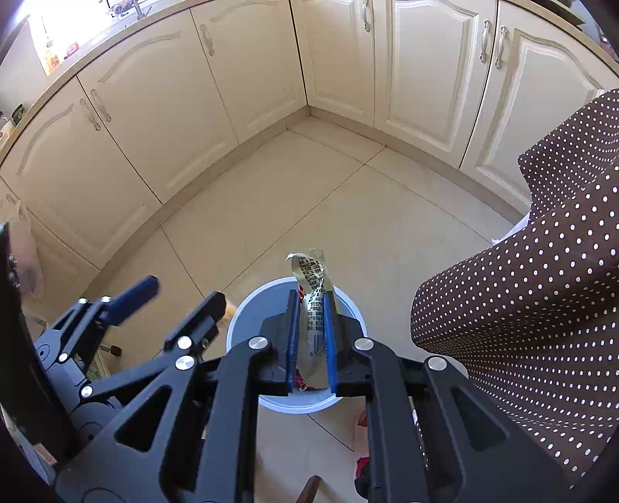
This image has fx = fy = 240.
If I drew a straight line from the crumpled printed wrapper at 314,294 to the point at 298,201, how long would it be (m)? Around 0.758 meters, point to point.
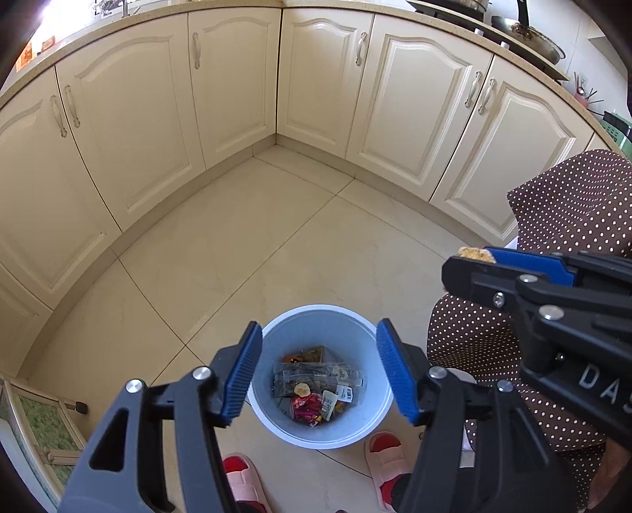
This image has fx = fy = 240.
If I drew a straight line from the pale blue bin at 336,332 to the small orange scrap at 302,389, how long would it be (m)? Around 0.159 meters, point to point.
